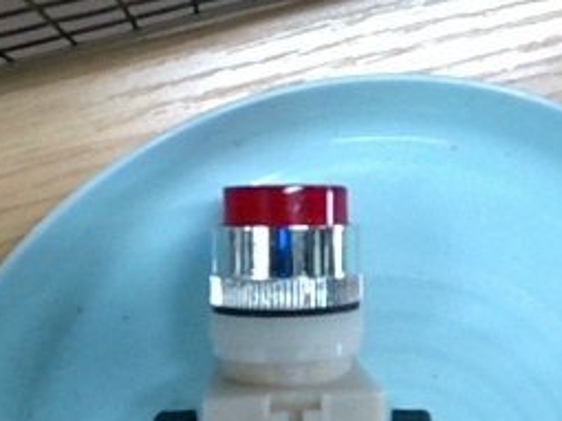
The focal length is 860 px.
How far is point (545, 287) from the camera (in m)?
0.189
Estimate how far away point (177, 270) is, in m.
0.172
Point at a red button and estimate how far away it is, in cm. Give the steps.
Pixel: (300, 203)
Edge pixels: (223, 206), (347, 206)
Apparent span = 347 - 223 = 124 px
Actual span: about 2.2 cm
Depth = focal length * actual span / apparent span = 860 * 2.2 / 124 = 15.3 cm
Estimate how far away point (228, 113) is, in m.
0.165
